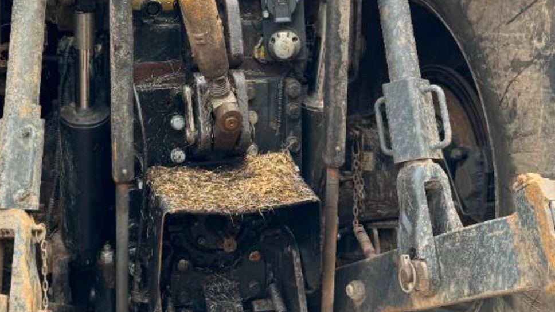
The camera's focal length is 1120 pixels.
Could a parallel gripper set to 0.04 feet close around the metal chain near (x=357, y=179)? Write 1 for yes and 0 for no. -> 0
